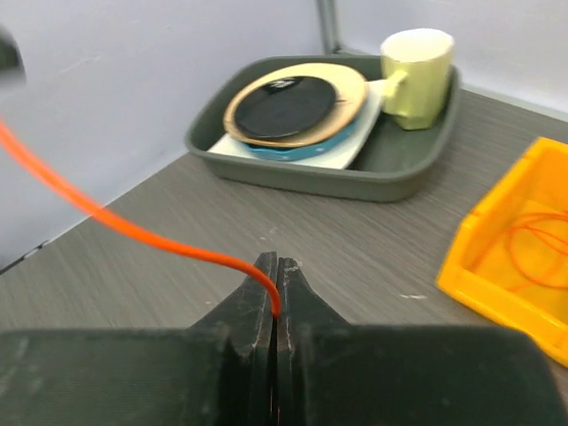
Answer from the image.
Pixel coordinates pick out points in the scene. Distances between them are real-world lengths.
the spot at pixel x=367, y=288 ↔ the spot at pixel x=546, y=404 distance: 40 cm
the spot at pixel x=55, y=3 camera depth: 51 cm
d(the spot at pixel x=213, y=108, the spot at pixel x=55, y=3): 24 cm
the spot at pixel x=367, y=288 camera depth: 41 cm
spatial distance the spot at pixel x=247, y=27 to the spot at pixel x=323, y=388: 74 cm
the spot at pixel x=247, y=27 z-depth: 69 cm
